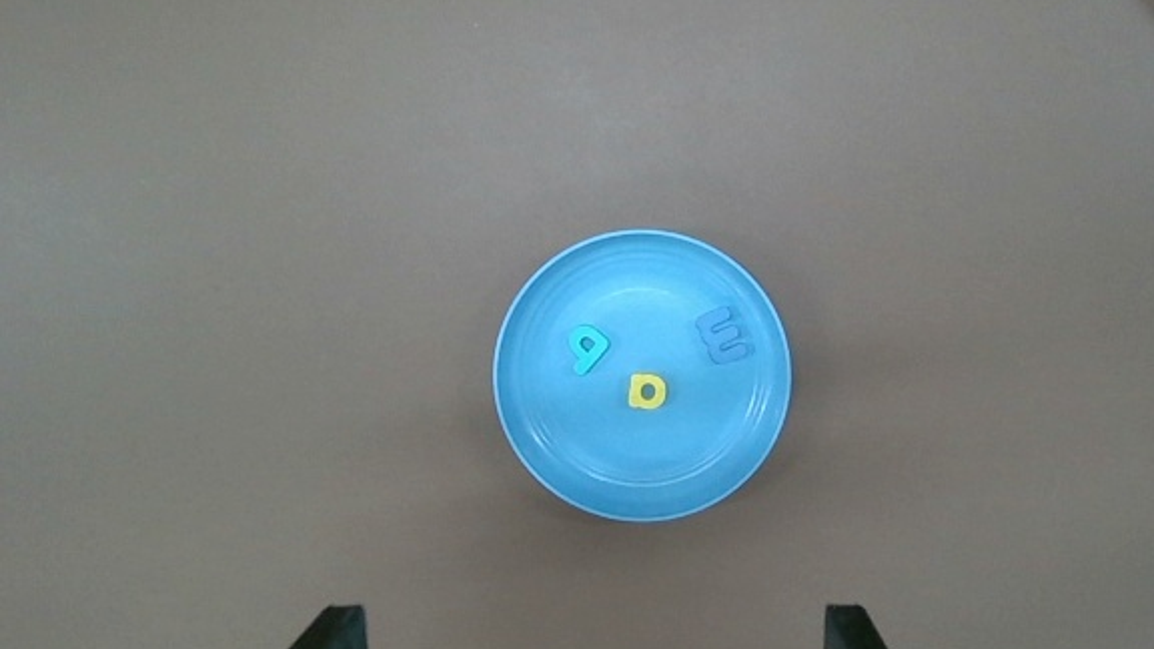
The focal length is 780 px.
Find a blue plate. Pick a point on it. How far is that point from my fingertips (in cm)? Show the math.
Where the fingertips would meet: pixel (598, 622), depth ≈ 16.4 cm
Blue plate: pixel (644, 369), depth ≈ 53.3 cm
Forward = object depth - fingertip depth = 53.3 - 16.4 = 36.9 cm
Right of the fingertips ≈ 0.8 cm
Down from the fingertips ≈ -3.5 cm
Distance = √(forward² + right² + down²) = √(36.9² + 0.8² + (-3.5)²) = 37.1 cm
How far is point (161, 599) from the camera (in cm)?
55.7
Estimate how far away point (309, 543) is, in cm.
55.3
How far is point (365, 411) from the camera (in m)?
0.54
